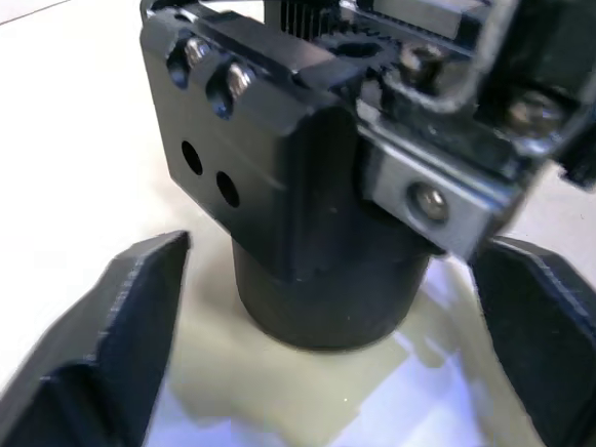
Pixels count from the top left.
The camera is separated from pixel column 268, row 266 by 71 millimeters.
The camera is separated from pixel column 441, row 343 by 100 millimeters.
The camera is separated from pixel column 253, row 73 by 60 millimeters.
